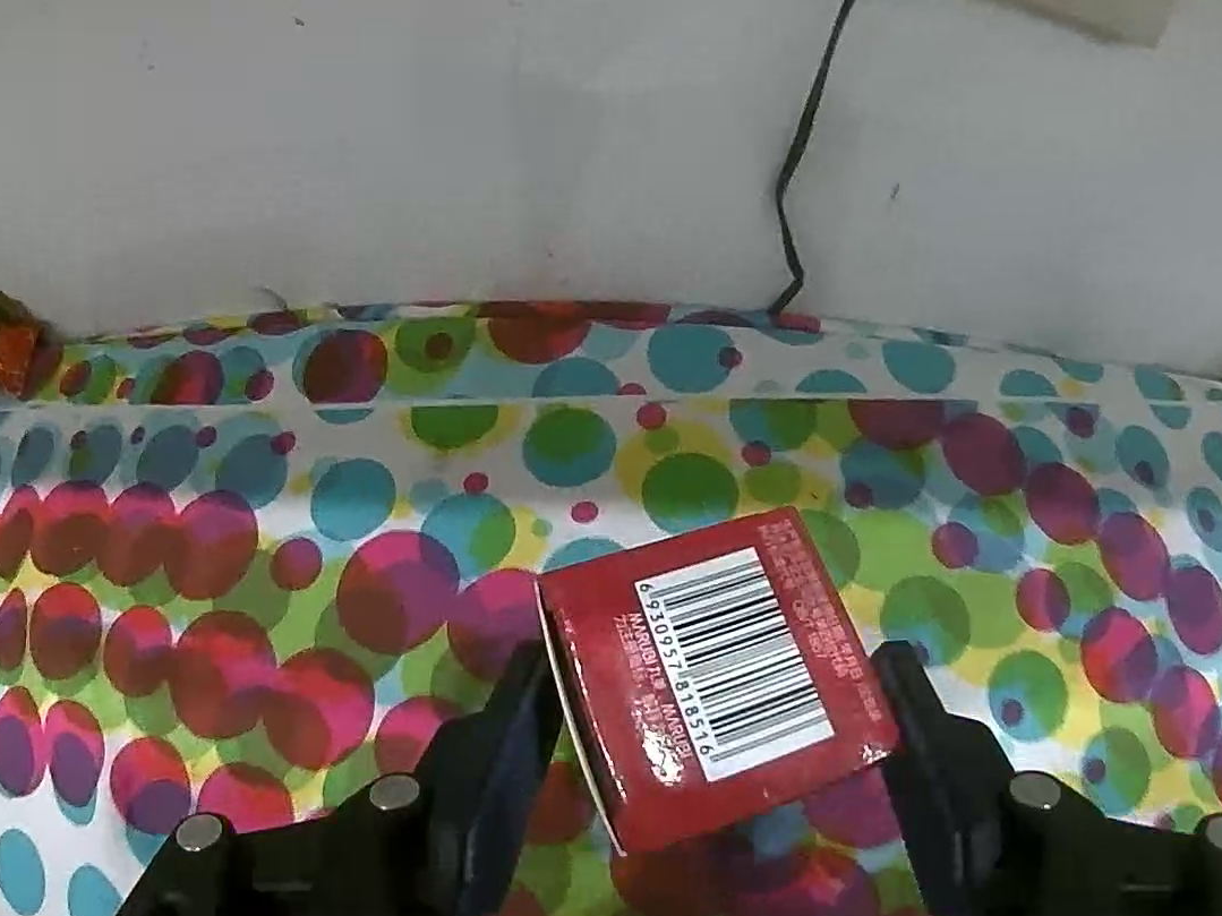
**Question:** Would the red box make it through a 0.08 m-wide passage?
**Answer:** yes

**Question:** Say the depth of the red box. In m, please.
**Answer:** 0.100

